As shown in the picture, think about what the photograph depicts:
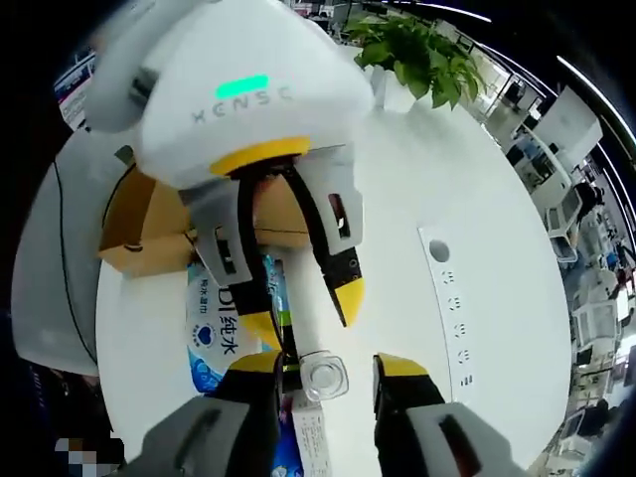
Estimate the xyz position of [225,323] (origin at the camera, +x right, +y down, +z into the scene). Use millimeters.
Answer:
(-89, 59, 160)

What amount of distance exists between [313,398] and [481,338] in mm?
299

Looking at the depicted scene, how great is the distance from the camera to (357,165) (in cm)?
34.5

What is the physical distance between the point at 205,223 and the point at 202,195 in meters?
0.01

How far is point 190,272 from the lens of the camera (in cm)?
18.1

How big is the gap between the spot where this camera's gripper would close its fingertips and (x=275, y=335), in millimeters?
46

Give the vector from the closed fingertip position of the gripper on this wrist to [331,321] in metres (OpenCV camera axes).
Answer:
(-0.007, 0.022, 0.111)

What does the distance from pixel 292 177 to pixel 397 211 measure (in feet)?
0.84

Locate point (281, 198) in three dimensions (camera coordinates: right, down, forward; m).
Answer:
(-0.058, -0.073, 0.253)

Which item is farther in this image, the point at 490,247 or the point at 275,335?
the point at 490,247

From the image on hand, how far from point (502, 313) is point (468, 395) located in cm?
16.2

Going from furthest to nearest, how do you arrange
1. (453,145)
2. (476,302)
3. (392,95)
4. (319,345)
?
(453,145) → (392,95) → (476,302) → (319,345)

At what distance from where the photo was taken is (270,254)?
0.26 meters

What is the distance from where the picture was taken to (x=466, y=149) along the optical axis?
463 millimetres

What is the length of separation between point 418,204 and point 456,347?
0.24m

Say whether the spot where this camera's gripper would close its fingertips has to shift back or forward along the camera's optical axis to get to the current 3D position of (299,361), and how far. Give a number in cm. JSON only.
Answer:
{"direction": "forward", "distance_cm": 8.8}

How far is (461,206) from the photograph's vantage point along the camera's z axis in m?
0.35

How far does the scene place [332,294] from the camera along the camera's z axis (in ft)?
0.43

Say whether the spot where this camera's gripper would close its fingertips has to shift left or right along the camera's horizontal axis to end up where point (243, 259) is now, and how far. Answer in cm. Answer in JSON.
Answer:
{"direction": "left", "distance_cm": 5.6}

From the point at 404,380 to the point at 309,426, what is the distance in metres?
0.13

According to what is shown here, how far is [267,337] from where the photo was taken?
130 millimetres

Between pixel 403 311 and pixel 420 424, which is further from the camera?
pixel 403 311

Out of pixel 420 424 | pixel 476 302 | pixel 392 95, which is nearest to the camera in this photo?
pixel 420 424

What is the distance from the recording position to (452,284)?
28.0 centimetres

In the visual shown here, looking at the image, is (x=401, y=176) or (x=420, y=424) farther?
(x=401, y=176)

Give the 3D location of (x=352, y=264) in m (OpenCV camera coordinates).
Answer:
(0.015, 0.005, 0.123)

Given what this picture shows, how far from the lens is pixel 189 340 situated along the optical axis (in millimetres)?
147
